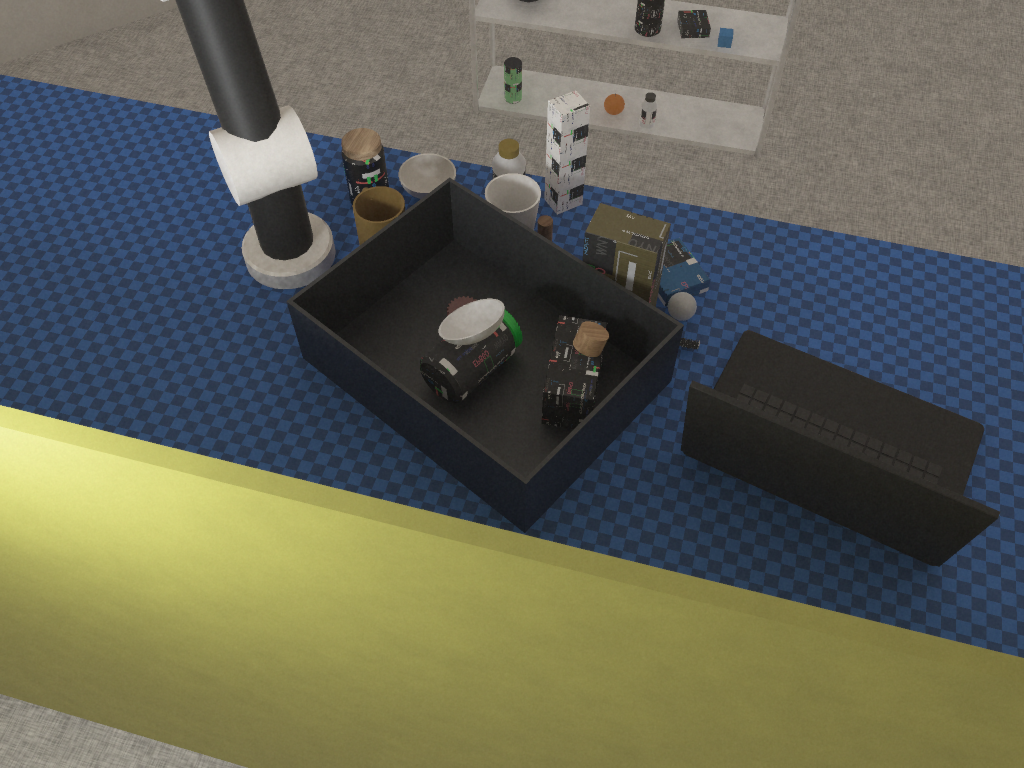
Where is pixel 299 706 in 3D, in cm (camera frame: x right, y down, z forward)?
(-29.9, 45.3, 137.7)

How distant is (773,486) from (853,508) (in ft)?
0.329

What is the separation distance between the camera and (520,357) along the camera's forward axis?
1332mm

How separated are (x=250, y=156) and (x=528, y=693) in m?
0.731

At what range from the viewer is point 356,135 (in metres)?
1.420

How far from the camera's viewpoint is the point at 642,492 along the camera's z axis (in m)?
1.215

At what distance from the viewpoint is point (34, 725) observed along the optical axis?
191.4cm

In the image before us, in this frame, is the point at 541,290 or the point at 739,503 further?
the point at 541,290

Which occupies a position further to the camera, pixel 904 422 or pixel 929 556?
pixel 904 422

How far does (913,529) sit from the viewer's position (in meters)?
1.091

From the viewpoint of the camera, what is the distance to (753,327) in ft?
4.481

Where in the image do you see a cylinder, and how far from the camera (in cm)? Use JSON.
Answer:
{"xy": [590, 339], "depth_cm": 121.0}

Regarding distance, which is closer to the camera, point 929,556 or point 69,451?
point 69,451

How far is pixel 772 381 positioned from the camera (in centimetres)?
129.8

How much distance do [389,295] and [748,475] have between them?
0.558 metres

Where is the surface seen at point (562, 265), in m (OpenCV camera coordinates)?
(0.067, -0.158, 1.305)

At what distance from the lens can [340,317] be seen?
1.341 m

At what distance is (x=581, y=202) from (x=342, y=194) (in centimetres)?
37.0

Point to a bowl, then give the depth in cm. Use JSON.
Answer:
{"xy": [425, 173], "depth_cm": 153.5}
